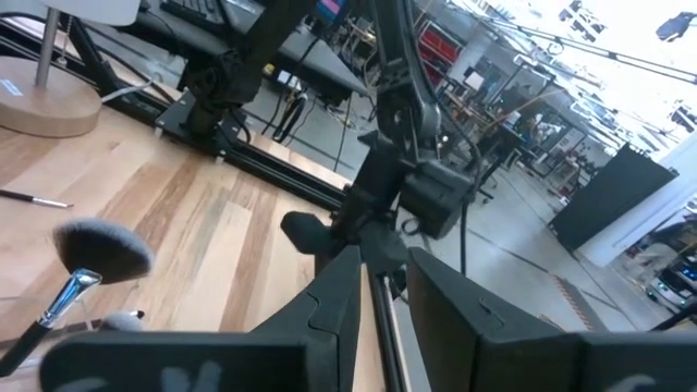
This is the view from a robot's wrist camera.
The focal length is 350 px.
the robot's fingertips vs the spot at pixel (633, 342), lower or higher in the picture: higher
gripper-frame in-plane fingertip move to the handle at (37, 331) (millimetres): 225 to the left / 115 down
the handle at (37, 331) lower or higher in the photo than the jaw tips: lower
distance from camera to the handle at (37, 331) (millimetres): 240
